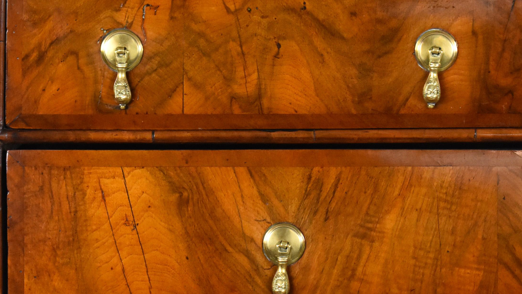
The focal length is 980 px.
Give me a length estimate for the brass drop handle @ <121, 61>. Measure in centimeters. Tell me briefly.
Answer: The physical length of the brass drop handle @ <121, 61> comes to roughly 6.5 cm.
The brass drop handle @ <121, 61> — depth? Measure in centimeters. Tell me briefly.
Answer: The brass drop handle @ <121, 61> lies at roughly 80.1 cm from the camera.
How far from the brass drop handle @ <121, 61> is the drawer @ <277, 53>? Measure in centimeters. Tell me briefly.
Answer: Between the drawer @ <277, 53> and the brass drop handle @ <121, 61>, the distance is 12.8 cm.
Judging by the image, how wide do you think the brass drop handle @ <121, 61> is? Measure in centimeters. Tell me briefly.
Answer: The brass drop handle @ <121, 61> is roughly 3.2 cm across.
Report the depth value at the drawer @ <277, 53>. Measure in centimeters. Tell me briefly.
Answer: The camera is separated from the drawer @ <277, 53> by 81.6 cm.
